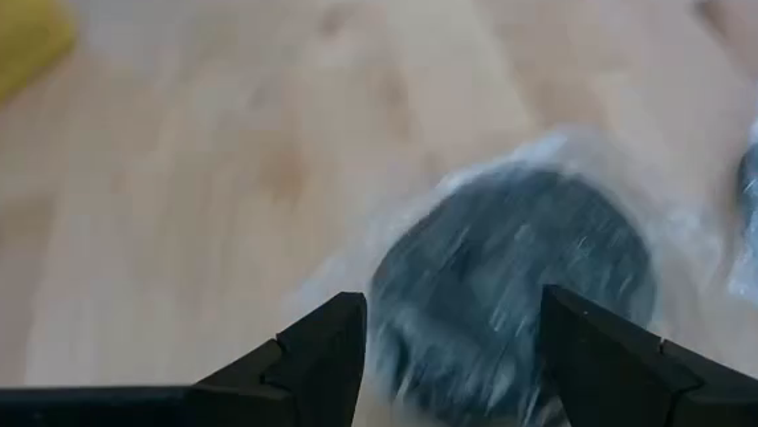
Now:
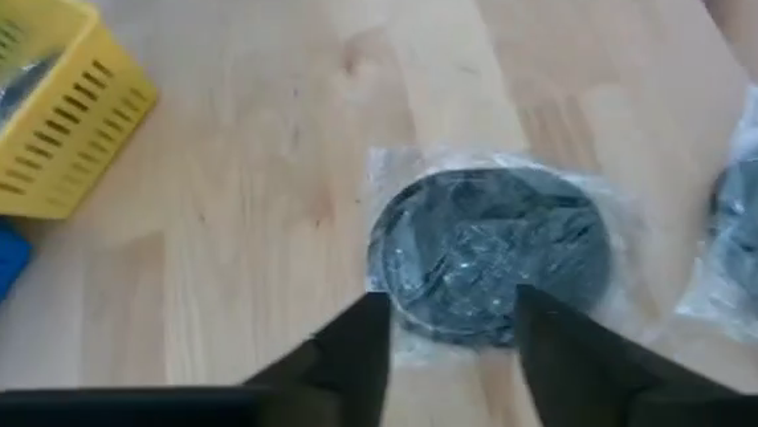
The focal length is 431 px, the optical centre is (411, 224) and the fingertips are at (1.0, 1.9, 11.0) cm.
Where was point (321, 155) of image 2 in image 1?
[288, 119]
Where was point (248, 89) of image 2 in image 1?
[201, 45]
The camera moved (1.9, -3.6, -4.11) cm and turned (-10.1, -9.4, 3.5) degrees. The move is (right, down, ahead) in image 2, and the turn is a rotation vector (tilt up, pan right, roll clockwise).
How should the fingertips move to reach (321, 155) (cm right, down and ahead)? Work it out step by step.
Match in image 1: (288, 119)
Lens distortion: small
With the camera's turn undone = (288, 119) rotated by (10.1, 9.4, -3.5) degrees = (348, 45)
Parallax in y = 45 - 155 = -110 px
Pixels from centre = 45 - 224 = -179 px
Depth = (focal length * move down - pixels from centre * move ahead) / parallax = (431 * (-3.6) - (-179) * (-4.11)) / (-110) = (-1551.6 - 735.69) / (-110) = -2287.29 / (-110) = 20.8 cm
Right of the camera = (x - centre x) * depth / focal length = (321 - 411) * 20.8 / 431 = -4.3 cm
Down from the camera = (y - centre y) * depth / focal length = (155 - 224) * 20.8 / 431 = -3.3 cm
Offset = (right, down, depth) - fingertips = (-4.3, -3.3, 20.8) - (1.0, 1.9, 11.0) = (-5.3, -5.2, 9.8) cm
If I closed now, would that point be between the fingertips? no
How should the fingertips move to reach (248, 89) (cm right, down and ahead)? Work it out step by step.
Match in image 1: (201, 45)
Lens distortion: small
With the camera's turn undone = (201, 45) rotated by (10.1, 9.4, -3.5) degrees = (256, -24)
Parallax in y = -24 - 89 = -113 px
Pixels from centre = -24 - 224 = -248 px
Depth = (focal length * move down - pixels from centre * move ahead) / parallax = (431 * (-3.6) - (-248) * (-4.11)) / (-113) = (-1551.6 - 1019.28) / (-113) = -2570.88 / (-113) = 22.8 cm
Right of the camera = (x - centre x) * depth / focal length = (248 - 411) * 22.8 / 431 = -8.6 cm
Down from the camera = (y - centre y) * depth / focal length = (89 - 224) * 22.8 / 431 = -7.1 cm
Offset = (right, down, depth) - fingertips = (-8.6, -7.1, 22.8) - (1.0, 1.9, 11.0) = (-9.6, -9.0, 11.8) cm
If I closed now, would that point be between the fingertips? no
